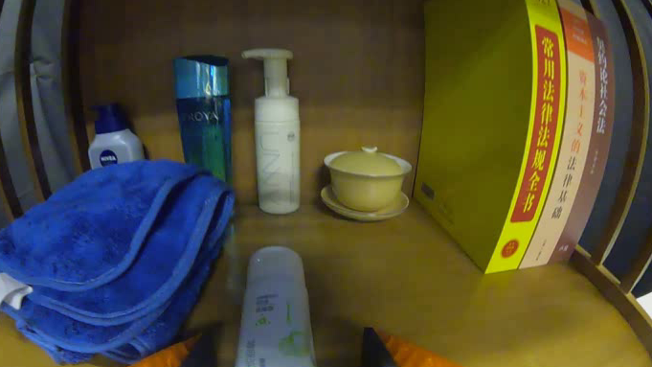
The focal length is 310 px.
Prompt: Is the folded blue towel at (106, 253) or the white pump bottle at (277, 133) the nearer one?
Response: folded blue towel

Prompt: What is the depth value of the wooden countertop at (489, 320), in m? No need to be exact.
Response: 0.17

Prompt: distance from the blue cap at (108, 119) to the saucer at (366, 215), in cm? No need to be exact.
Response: 29

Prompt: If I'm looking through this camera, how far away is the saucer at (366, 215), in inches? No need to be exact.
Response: 12

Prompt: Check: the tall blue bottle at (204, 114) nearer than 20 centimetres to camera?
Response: Nope

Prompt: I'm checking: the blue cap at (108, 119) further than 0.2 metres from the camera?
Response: Yep

